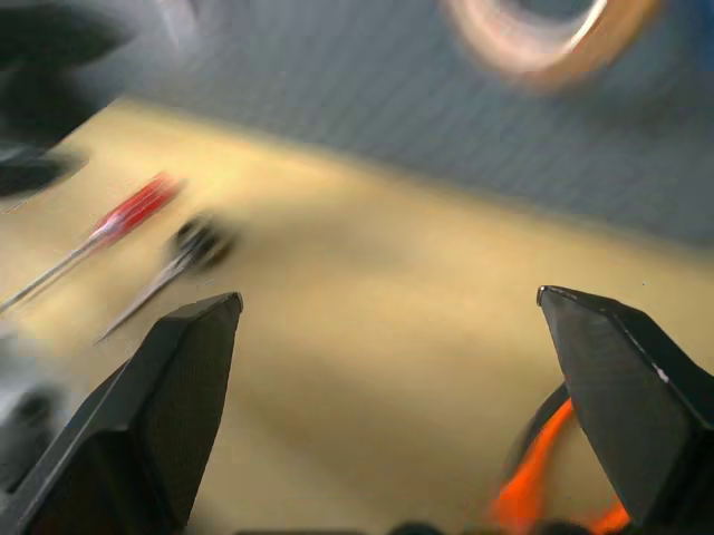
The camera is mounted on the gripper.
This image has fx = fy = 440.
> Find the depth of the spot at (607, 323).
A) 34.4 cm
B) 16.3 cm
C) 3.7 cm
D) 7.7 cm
D)
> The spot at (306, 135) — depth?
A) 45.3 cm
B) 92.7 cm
A)
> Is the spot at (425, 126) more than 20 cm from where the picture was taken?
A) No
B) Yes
B)
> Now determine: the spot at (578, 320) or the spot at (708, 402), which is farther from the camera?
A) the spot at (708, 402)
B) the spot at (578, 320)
B)
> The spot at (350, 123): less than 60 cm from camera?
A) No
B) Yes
B)
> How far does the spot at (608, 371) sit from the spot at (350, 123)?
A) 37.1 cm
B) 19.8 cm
A)
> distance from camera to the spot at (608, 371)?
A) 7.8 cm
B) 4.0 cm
A)
